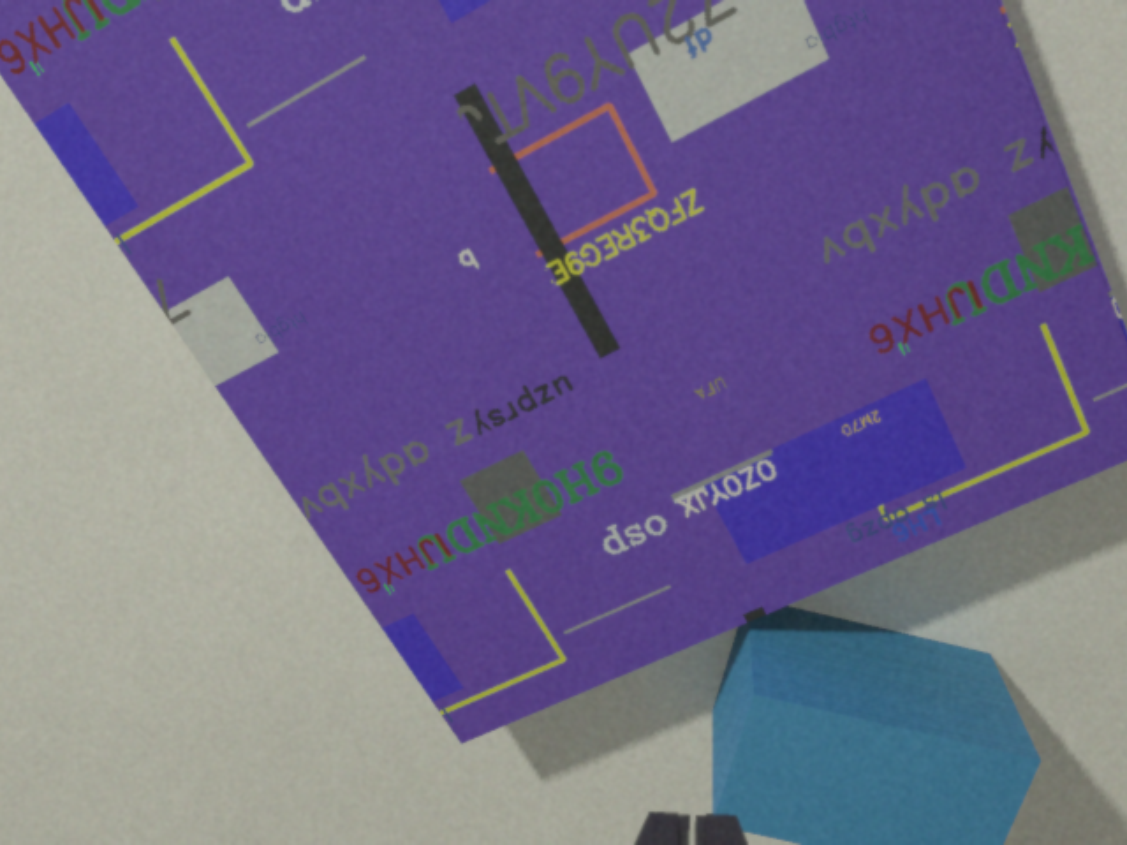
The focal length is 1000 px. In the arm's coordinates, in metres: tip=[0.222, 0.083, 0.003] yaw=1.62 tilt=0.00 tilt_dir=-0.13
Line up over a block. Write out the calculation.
Block: at (865, 736)
Spot straight below the gripper: (699, 534)
Offset right in the image ≈ 0.033 m
Offset up in the image ≈ -0.031 m
Image right, in the arm's axes = (cos(yaw), sin(yaw)) = (cos(1.62), sin(1.62)) = (-0.049, 0.999)
Image up, in the arm's axes = (-sin(yaw), cos(yaw)) = (-0.999, -0.049)
Move = offset right × image right + offset up × image up = 0.033 × (-0.049, 0.999) + (-0.031) × (-0.999, -0.049) = (0.029, 0.034) m
Target = tip + move = (0.222, 0.083) + (0.029, 0.034) = (0.251, 0.117) m
Length of the move = √(0.029² + 0.034²) = 0.045 m
Lined up before moving (within 0.02 m)? 0.045 ≥ 0.02, so no
